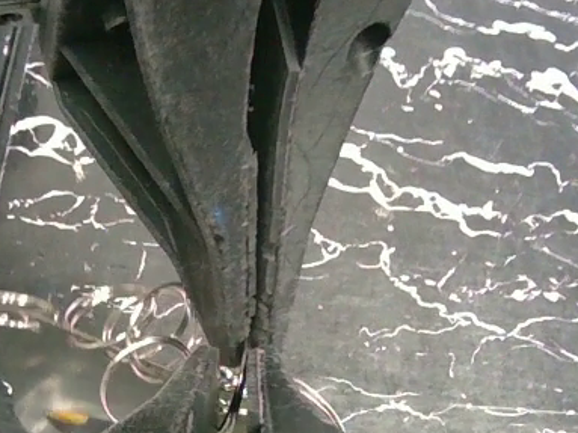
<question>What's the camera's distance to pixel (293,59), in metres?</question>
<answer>0.106 metres.</answer>
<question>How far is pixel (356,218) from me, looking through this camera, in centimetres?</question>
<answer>37.0 centimetres.</answer>
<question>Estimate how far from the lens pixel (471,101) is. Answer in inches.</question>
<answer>17.8 inches.</answer>
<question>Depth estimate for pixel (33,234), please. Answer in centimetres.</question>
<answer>31.0 centimetres.</answer>
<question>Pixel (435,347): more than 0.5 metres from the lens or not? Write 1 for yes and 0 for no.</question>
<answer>0</answer>
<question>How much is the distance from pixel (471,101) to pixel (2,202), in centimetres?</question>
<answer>30.4 centimetres.</answer>
